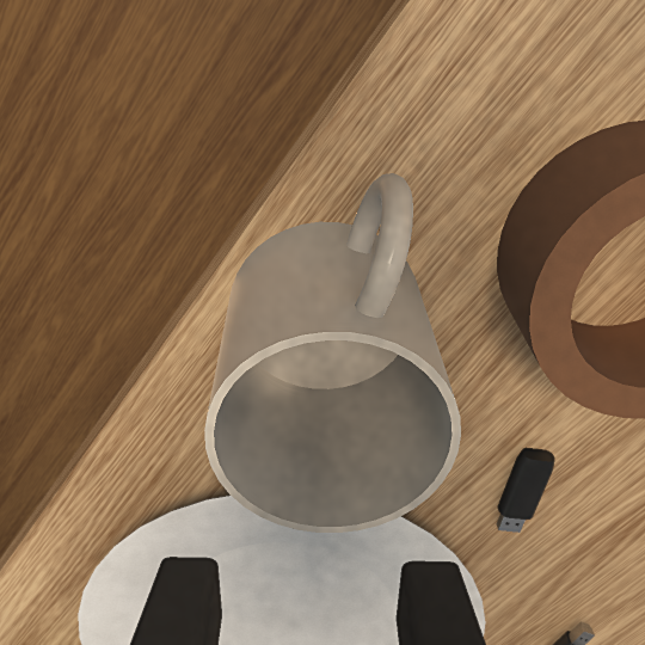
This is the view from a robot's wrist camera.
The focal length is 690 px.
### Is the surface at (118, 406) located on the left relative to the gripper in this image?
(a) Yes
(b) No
(a) Yes

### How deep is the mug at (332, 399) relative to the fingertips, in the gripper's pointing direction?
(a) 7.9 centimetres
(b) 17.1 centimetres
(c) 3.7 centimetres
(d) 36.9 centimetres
(b) 17.1 centimetres

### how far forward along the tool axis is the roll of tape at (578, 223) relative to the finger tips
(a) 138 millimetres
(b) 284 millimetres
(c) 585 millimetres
(a) 138 millimetres

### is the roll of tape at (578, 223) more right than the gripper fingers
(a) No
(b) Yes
(b) Yes

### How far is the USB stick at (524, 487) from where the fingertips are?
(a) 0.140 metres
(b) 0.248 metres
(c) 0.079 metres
(b) 0.248 metres

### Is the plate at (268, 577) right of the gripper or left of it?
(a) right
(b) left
(b) left

